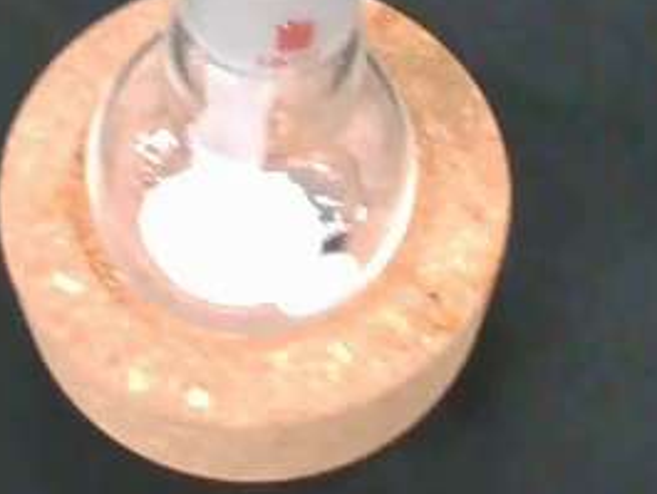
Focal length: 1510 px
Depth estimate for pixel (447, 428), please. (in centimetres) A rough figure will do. around 24cm
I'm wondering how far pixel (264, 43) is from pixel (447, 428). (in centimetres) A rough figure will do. around 9cm
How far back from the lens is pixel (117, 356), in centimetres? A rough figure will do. around 22cm
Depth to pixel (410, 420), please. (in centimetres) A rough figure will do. around 24cm
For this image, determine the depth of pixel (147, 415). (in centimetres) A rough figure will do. around 22cm
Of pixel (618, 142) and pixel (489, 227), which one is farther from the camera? pixel (618, 142)
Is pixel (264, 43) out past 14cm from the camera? yes
